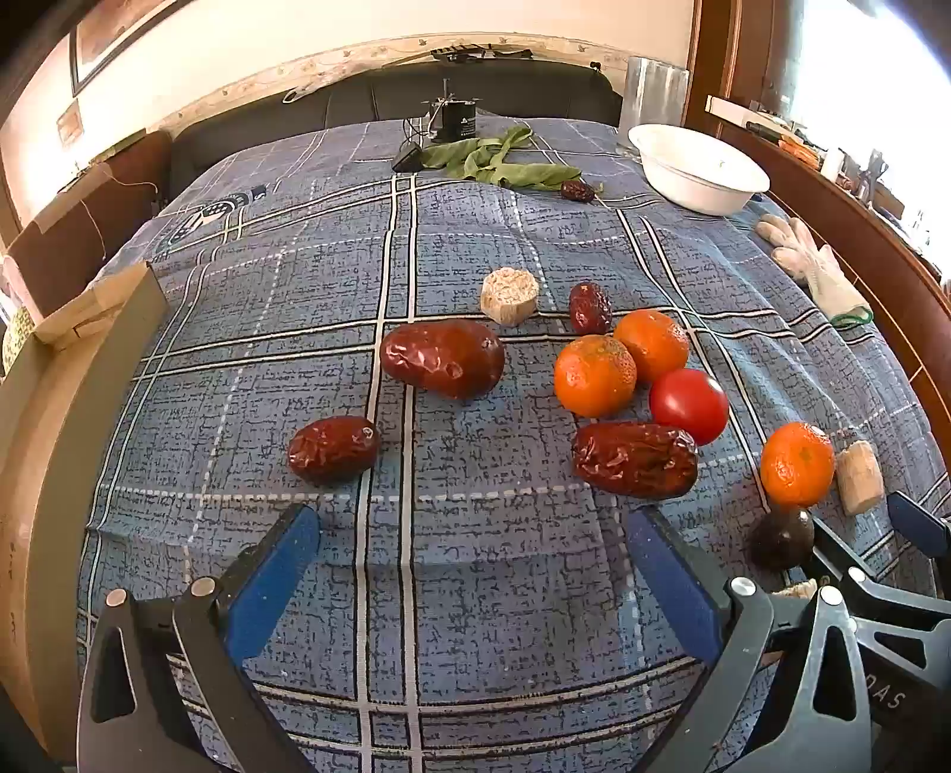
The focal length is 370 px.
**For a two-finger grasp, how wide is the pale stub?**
2.6 cm

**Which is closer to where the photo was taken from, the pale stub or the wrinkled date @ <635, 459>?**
The wrinkled date

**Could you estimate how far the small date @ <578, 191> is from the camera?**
24.6 cm

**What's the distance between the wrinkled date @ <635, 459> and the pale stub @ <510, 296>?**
8.9 cm

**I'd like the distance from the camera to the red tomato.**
11.2 cm

